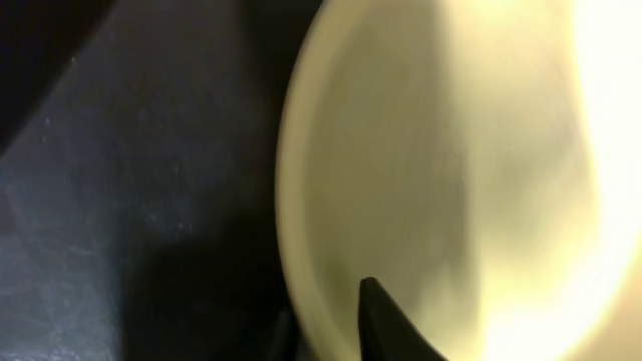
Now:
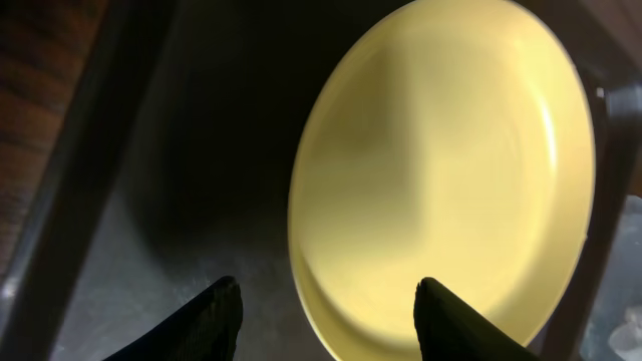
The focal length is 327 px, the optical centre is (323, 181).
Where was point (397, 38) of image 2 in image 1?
[444, 43]
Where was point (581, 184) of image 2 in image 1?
out of view
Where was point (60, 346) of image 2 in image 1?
out of view
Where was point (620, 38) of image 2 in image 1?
out of view
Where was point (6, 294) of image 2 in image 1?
out of view
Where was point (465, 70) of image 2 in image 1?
[524, 103]
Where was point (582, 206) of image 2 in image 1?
out of view
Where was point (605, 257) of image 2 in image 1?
out of view
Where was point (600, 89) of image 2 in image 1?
out of view
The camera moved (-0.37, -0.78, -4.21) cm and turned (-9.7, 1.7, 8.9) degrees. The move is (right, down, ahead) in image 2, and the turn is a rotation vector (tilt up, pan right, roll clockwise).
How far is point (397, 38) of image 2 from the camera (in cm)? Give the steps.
Same point in image 1: (444, 43)
Lens distortion: small
Corrected for the turn = (444, 43) rotated by (9.7, -1.7, -8.9) degrees = (415, -45)
Shift in y = -45 - 38 = -83 px
Pixels from centre = -45 - 181 = -226 px
Depth = (focal length * move down - pixels from centre * move ahead) / shift = (327 * (-0.78) - (-226) * (-4.21)) / (-83) = (-255.06 - 951.46) / (-83) = -1206.52 / (-83) = 14.5 cm
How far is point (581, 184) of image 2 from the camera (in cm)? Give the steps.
Same point in image 1: out of view, so can't triangulate
Estimated depth: about 19.3 cm
